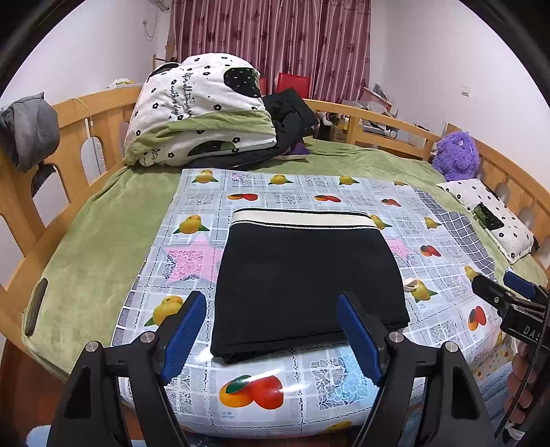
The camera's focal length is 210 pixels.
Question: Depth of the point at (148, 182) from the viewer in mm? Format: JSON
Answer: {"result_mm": 656}

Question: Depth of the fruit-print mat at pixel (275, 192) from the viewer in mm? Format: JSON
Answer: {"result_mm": 621}

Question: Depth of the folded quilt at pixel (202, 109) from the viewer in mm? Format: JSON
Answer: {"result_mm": 605}

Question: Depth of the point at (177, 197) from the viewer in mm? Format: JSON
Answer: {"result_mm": 564}

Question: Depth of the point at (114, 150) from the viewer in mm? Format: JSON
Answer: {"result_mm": 643}

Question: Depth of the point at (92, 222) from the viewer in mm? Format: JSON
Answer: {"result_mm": 453}

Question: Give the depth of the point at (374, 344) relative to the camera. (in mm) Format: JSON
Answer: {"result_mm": 68}

